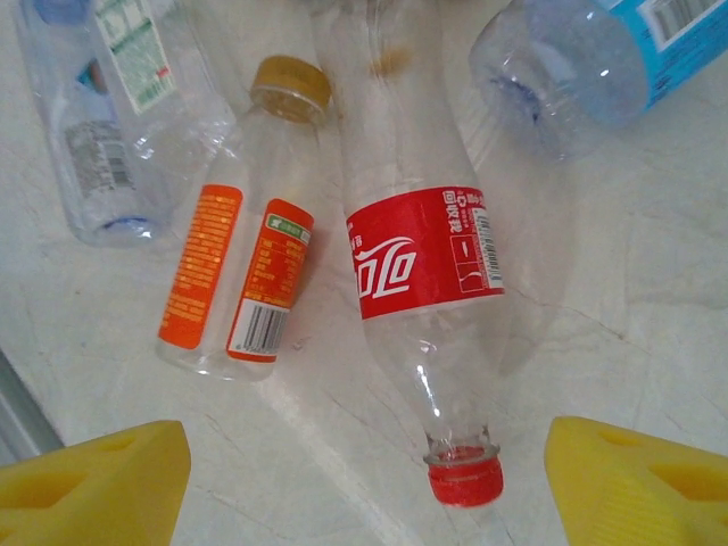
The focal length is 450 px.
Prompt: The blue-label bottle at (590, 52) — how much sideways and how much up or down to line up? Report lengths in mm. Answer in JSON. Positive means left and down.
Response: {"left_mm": -83, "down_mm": -74}

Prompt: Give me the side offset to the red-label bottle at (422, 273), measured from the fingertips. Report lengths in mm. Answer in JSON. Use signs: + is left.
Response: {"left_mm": -22}

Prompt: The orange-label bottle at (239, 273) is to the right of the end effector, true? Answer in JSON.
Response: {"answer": false}

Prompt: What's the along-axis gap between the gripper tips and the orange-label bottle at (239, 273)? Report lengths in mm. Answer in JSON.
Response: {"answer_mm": 111}

